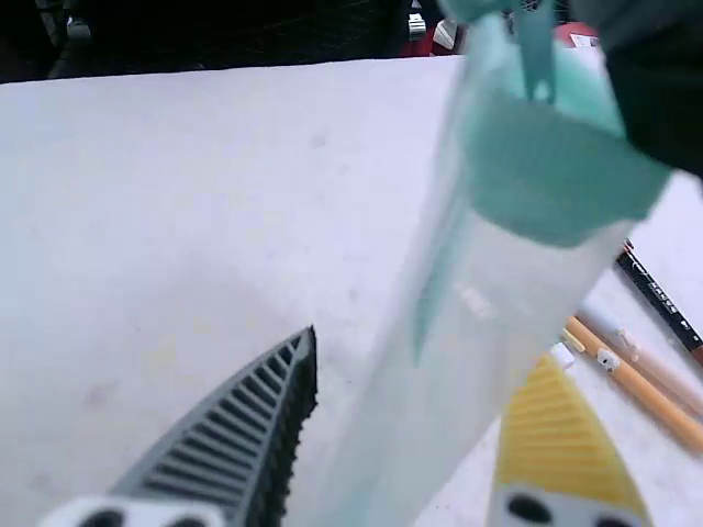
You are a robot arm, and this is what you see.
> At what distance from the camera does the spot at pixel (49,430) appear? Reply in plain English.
In camera coordinates, the spot at pixel (49,430) has a depth of 9 in.
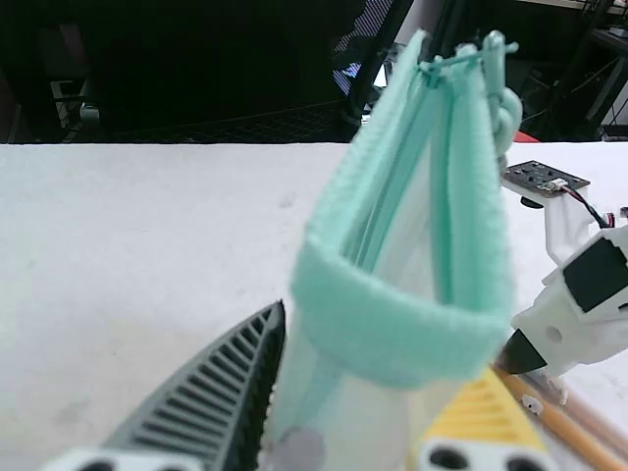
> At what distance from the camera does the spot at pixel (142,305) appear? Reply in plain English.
In camera coordinates, the spot at pixel (142,305) has a depth of 11 in.
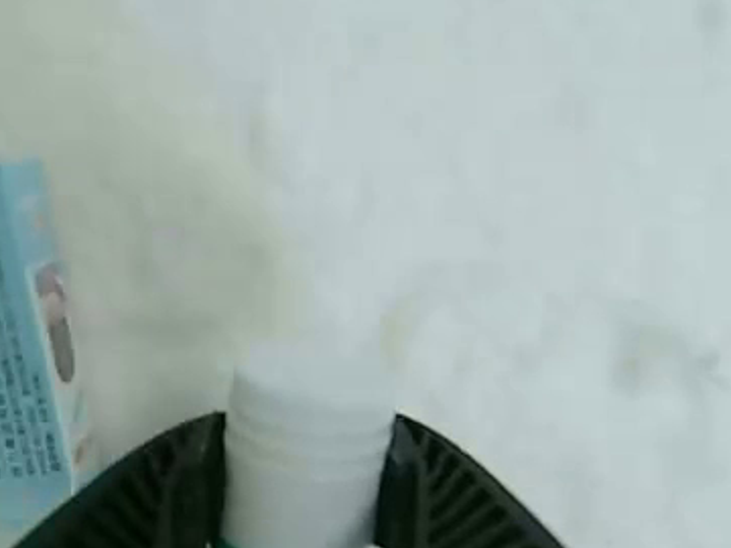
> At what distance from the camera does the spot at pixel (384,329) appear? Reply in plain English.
In camera coordinates, the spot at pixel (384,329) has a depth of 7 in.
